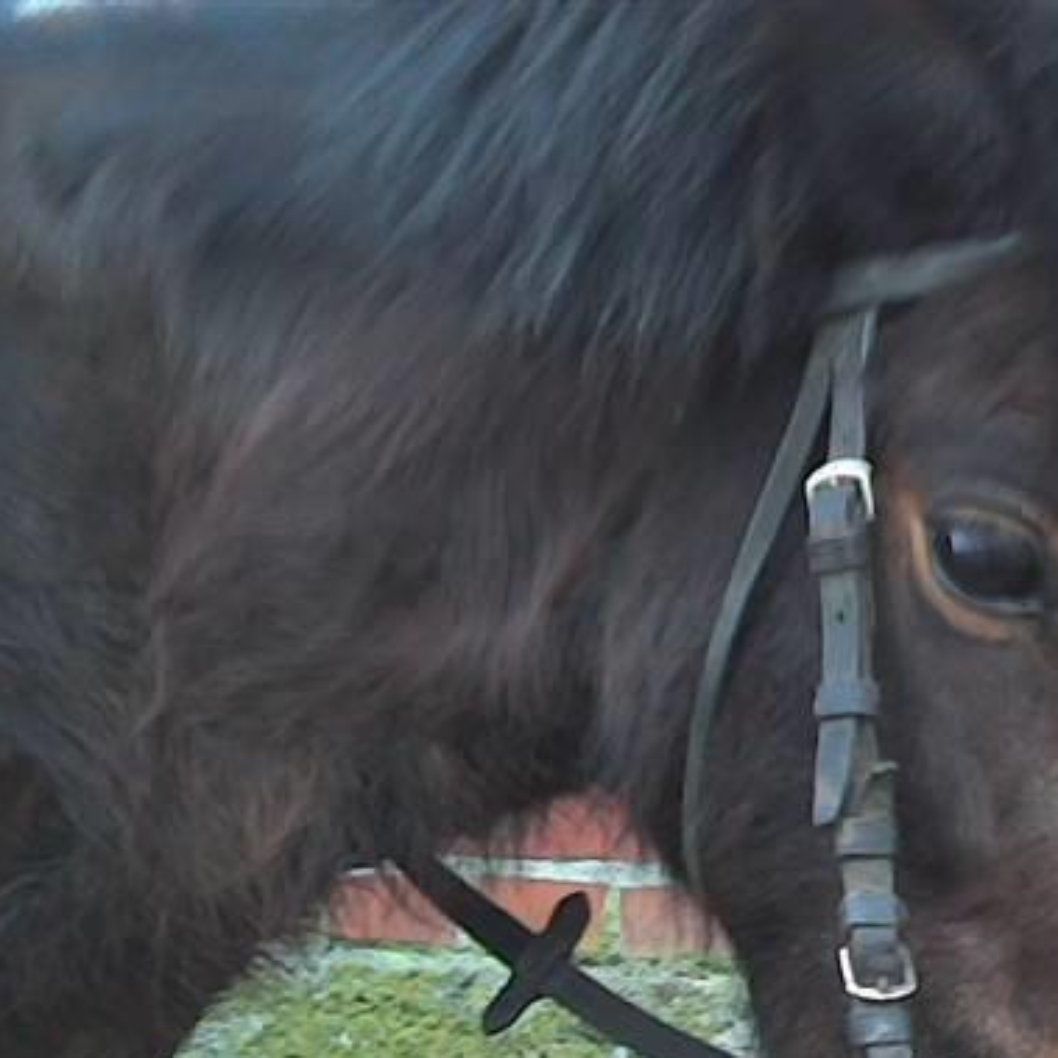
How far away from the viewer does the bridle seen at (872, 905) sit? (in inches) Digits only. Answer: 44.4
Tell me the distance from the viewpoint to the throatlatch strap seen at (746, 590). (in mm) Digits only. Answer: 1143
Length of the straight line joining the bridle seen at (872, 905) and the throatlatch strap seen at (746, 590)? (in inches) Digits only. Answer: 5.0
